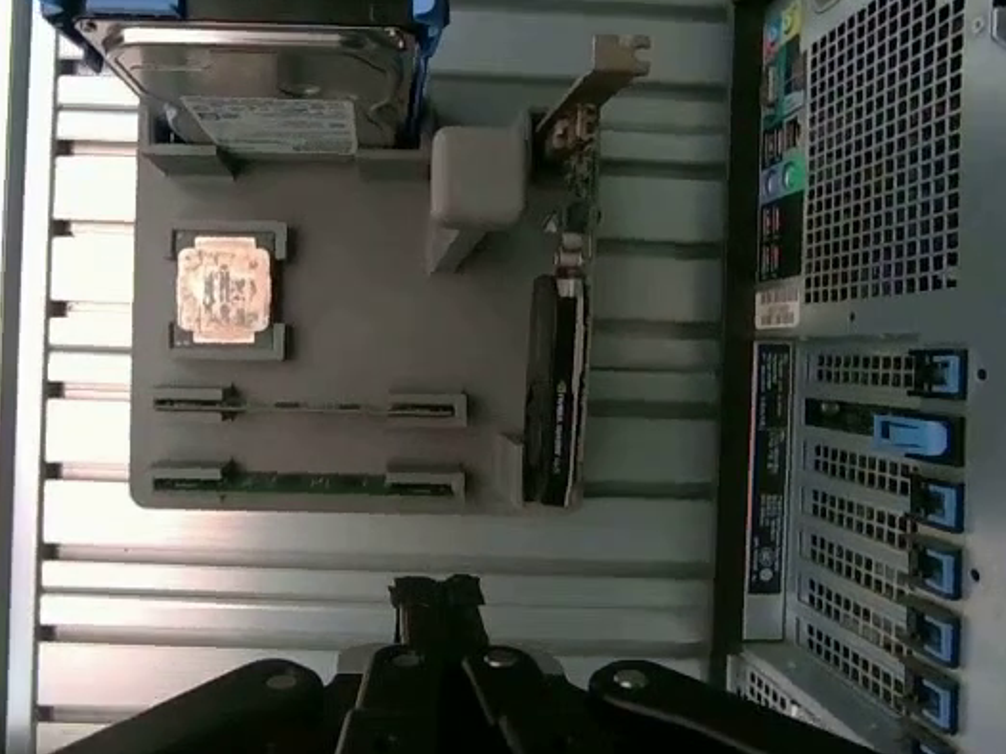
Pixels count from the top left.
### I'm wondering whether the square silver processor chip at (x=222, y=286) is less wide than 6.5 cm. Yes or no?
Yes

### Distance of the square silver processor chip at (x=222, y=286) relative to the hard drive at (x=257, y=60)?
13.7 cm

